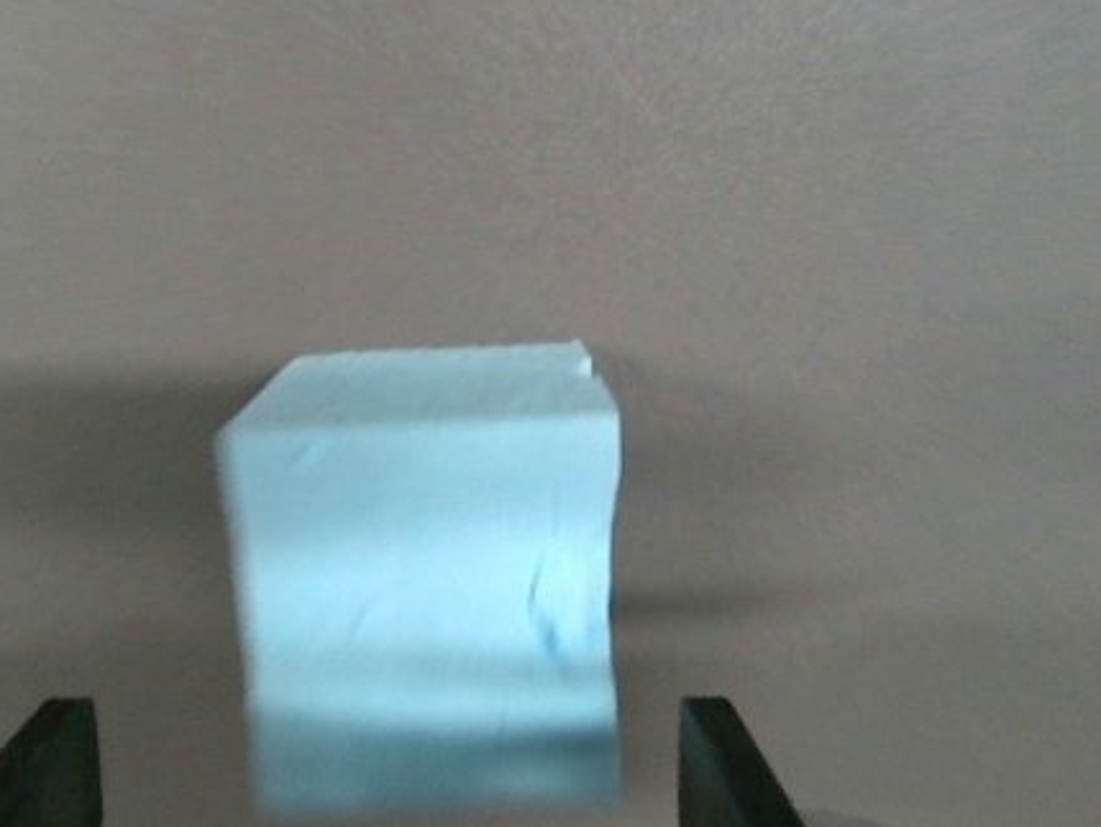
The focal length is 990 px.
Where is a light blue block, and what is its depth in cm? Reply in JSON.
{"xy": [418, 495], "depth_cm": 14.2}
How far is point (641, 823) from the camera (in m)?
0.223
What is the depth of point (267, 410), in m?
0.157
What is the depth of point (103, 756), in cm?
22.4
